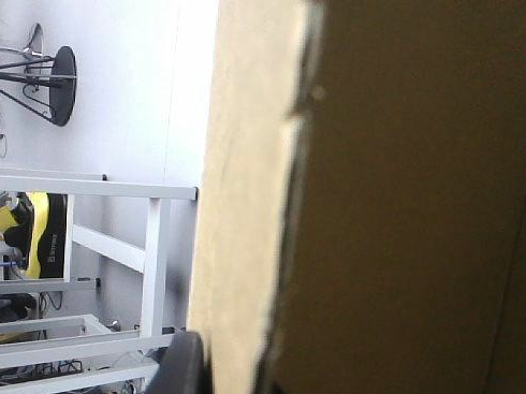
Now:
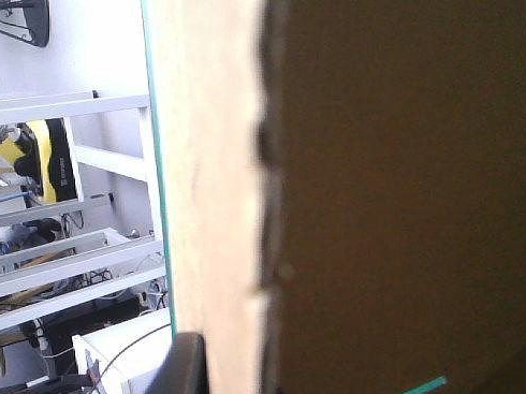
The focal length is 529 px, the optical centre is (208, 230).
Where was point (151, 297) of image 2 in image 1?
out of view
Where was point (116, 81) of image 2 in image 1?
[130, 169]
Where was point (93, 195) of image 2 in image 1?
[80, 278]
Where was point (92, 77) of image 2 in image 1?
[105, 163]
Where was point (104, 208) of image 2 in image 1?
[88, 293]
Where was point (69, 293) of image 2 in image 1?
[33, 381]
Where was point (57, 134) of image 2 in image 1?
[56, 210]
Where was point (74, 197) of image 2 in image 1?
[59, 276]
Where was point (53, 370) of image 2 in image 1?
out of view
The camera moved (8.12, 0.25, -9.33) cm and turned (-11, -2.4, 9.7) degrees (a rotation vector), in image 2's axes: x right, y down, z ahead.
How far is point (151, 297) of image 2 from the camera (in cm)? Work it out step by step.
Same point in image 1: out of view, so can't triangulate
Depth by eye ≈ 217.1 cm
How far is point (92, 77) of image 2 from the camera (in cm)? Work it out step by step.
Same point in image 1: (105, 163)
Lens distortion: small
Corrected for the turn = (105, 163) rotated by (11, 2.4, -9.7) degrees = (105, 75)
Shift in x = 105 - 92 = 13 px
Pixels from centre = 105 - 208 = -103 px
Depth = (focal length * move right - pixels from centre * move ahead) / shift = (529 * 8.12 - (-103) * (-9.33)) / 13 = (4295.48 - 960.99) / 13 = 3334.49 / 13 = 256.5 cm
